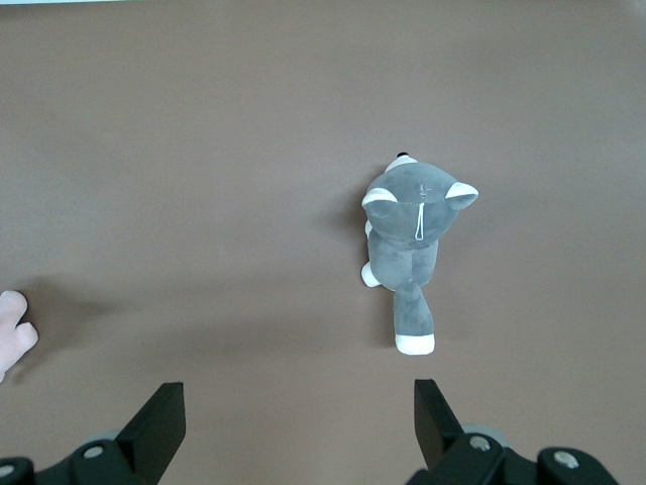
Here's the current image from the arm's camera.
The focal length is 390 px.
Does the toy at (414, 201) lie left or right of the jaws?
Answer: right
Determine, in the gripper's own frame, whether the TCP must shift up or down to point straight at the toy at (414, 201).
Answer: up
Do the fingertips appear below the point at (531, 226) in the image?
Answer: yes
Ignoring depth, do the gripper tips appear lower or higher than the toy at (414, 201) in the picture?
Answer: lower
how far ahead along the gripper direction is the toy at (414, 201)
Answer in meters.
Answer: 0.31
